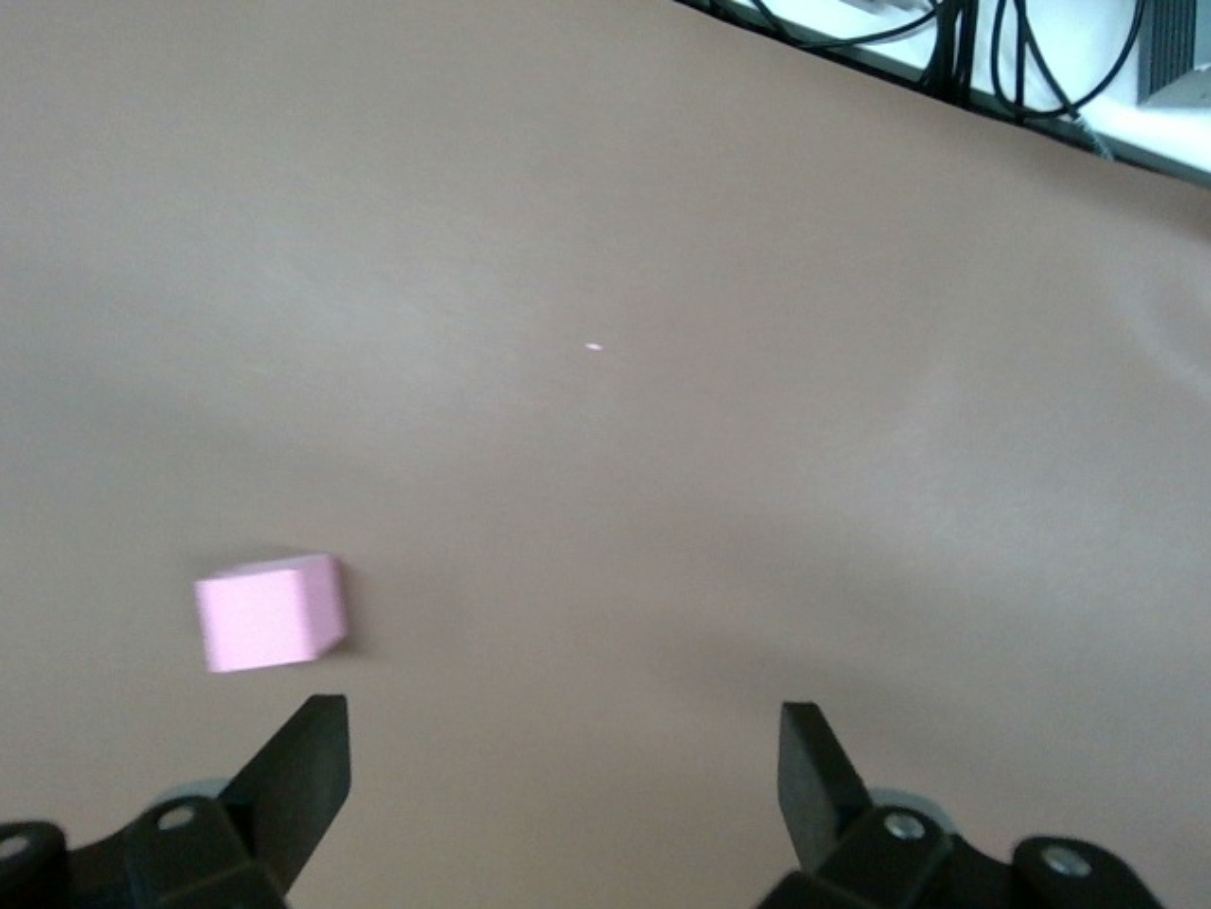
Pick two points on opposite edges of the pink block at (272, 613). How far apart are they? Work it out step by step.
Real size ≈ 6.4 cm
Opposite edges: (265, 563), (279, 663)
Size in the image = √((279 - 265)² + (663 - 563)²) = 101 px
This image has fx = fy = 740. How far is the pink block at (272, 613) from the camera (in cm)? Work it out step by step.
Depth = focal length × real size / size in the image = 740 × 6.4 / 101 = 46.9 cm
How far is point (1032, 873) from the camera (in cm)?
9.4
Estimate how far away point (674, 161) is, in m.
0.51
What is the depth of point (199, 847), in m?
0.10
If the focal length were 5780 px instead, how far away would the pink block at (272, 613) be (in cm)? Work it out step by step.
Depth = focal length × real size / size in the image = 5780 × 6.4 / 101 = 366.3 cm
